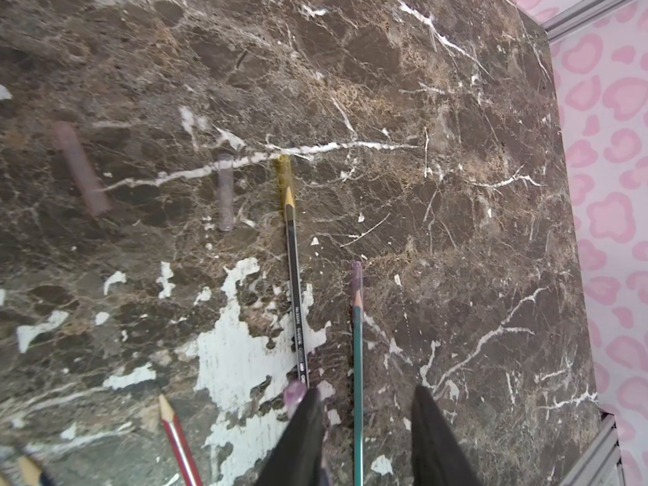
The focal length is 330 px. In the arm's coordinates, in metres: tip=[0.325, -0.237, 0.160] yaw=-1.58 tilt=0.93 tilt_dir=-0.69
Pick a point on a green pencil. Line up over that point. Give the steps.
Green pencil: at (356, 371)
Where the gripper would land: (214, 342)
Offset right in the picture ≈ 0.110 m
Offset up in the picture ≈ -0.031 m
Picture right, in the arm's axes = (cos(yaw), sin(yaw)) = (cos(-1.58), sin(-1.58)) = (-0.009, -1.000)
Picture up, in the arm's axes = (-sin(yaw), cos(yaw)) = (1.000, -0.009)
Move = offset right × picture right + offset up × picture up = 0.110 × (-0.009, -1.000) + (-0.031) × (1.000, -0.009) = (-0.032, -0.110) m
Goal = tip + move = (0.325, -0.237) + (-0.032, -0.110) = (0.293, -0.347) m
Distance to move = √((-0.032)² + (-0.110)²) = 0.115 m
Lined up already (within 0.02 m)? 0.115 ≥ 0.02, so no
